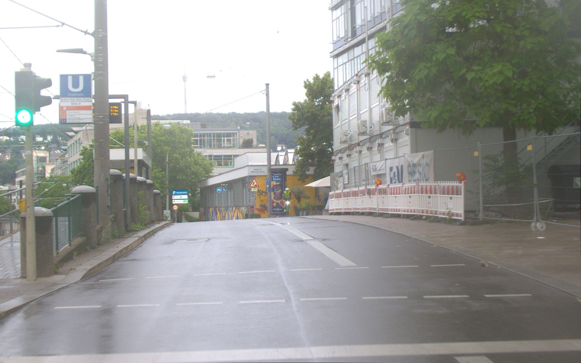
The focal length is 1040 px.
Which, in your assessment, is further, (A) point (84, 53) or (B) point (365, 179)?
(B) point (365, 179)

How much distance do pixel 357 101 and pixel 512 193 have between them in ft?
59.1

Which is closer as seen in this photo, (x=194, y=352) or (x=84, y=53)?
(x=194, y=352)

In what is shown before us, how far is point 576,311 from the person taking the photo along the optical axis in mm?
11529

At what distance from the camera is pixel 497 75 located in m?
25.1

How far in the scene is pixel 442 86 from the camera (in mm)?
28158

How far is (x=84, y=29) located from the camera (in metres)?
23.5

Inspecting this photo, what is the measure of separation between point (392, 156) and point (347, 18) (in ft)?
127

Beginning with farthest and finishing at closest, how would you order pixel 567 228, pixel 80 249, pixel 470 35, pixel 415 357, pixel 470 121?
pixel 470 121, pixel 470 35, pixel 567 228, pixel 80 249, pixel 415 357

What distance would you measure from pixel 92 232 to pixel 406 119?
53.8ft

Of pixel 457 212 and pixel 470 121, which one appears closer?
pixel 457 212

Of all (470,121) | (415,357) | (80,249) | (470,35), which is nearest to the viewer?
(415,357)

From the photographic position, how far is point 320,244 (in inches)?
843

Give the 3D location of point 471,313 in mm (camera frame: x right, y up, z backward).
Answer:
(1879, -1391, -10678)

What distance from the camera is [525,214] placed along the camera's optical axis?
27749mm

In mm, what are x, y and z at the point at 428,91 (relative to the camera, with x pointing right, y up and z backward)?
(4022, 2467, -29721)

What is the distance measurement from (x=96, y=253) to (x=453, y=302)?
9986 millimetres

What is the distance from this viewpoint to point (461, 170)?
32.7 meters

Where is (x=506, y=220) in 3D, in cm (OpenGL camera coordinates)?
(561, -108, -2669)

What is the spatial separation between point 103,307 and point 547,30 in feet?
59.2

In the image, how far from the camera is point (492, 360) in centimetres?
806

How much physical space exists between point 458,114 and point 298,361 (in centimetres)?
1945

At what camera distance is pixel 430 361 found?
814 cm
